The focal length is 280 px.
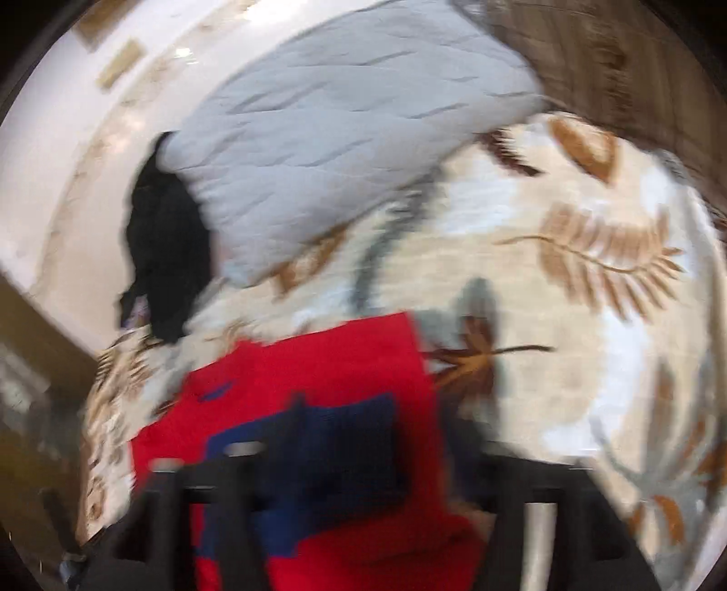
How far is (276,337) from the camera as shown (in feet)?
0.949

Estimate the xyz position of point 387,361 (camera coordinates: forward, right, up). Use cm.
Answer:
(19.2, 1.3, -2.8)

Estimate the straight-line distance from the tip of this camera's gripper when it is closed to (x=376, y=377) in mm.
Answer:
60

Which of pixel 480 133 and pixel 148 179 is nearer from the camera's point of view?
pixel 480 133

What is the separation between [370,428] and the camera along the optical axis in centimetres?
16.4

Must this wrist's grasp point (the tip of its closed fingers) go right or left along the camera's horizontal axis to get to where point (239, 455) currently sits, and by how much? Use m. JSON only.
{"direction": "left", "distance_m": 0.041}

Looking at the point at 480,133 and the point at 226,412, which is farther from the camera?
the point at 480,133

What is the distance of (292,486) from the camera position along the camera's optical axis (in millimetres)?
158

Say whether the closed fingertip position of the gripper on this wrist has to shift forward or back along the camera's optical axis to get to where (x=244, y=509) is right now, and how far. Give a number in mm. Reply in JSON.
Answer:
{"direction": "back", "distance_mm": 76}

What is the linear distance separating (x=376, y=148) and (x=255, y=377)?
28.6 cm

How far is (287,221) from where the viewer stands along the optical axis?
0.307 m

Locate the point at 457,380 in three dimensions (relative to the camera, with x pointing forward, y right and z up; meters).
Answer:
(0.179, 0.060, -0.041)

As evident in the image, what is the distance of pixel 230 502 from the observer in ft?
0.177

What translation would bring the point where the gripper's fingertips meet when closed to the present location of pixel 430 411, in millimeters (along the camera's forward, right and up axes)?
(30, 36, -18)

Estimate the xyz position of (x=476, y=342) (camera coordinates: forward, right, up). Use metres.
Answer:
(0.186, 0.075, -0.016)

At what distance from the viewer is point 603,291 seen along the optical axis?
0.150 metres

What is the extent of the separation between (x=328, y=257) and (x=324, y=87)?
244 millimetres

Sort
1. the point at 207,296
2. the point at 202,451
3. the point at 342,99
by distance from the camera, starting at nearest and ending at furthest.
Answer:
1. the point at 202,451
2. the point at 342,99
3. the point at 207,296

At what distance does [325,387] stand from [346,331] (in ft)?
0.166

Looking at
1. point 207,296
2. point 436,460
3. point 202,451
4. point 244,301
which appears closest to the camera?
point 436,460

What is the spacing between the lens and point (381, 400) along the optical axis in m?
0.173

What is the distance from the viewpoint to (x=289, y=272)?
0.342 m

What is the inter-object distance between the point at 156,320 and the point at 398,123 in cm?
55.2

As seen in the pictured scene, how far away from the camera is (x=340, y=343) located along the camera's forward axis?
23.1cm

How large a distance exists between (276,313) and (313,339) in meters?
0.088

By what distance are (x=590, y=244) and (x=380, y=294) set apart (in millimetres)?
197

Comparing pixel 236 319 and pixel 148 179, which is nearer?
pixel 236 319
